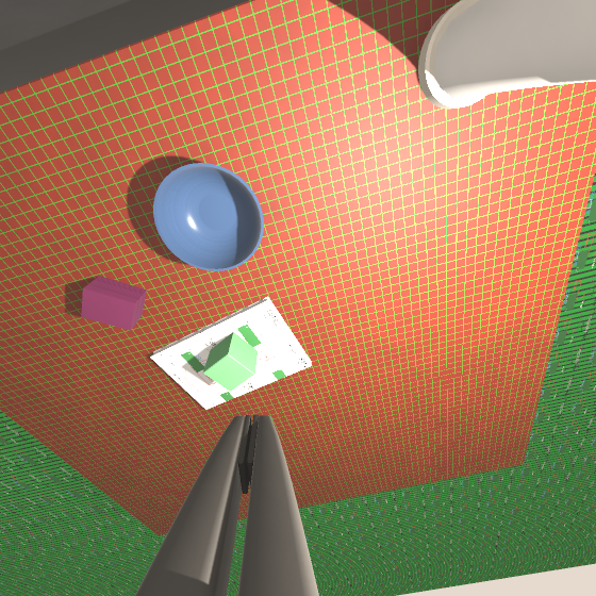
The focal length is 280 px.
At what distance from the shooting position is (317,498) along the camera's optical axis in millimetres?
762

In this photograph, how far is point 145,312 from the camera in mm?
442

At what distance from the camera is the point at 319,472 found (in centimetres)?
69.7

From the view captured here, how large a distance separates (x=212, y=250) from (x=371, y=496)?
2384 millimetres

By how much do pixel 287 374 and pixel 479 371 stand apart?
0.374 metres

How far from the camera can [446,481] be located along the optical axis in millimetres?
2026

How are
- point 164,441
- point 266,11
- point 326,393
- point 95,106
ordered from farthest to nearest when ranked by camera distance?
point 164,441 → point 326,393 → point 95,106 → point 266,11

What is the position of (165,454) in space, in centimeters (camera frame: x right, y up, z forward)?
(-29.7, -35.2, 62.9)

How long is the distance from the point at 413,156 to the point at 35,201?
18.75 inches

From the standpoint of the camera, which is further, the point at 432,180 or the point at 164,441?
the point at 164,441

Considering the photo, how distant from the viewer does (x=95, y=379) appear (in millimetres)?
506

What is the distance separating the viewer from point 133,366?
496mm

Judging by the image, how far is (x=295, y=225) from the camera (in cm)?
38.5

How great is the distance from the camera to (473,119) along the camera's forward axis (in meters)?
0.333

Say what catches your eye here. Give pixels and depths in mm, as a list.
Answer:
- cube (231, 362): 413 mm
- book (254, 331): 455 mm
- block (113, 302): 386 mm
- bowl (208, 216): 369 mm

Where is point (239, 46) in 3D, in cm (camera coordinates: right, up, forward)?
(-6.0, 25.9, 28.9)

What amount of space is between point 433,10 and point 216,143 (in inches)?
10.26

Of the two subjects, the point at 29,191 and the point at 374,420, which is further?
the point at 374,420
